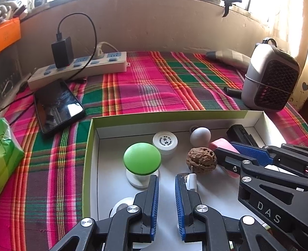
Question: Say which is nearer to the lens: point 56,169 or point 230,25.
Answer: point 56,169

Question: distance camera the white box at 166,117
Use centimetres. Number only.
Answer: 17.1

Question: What depth would a depth sensor at the camera report for point 238,145? Use centimetres. Number only.
Answer: 14.9

Question: From where this photo was taken, how far away is point 170,90? Use centimetres. Number only.
Answer: 26.3

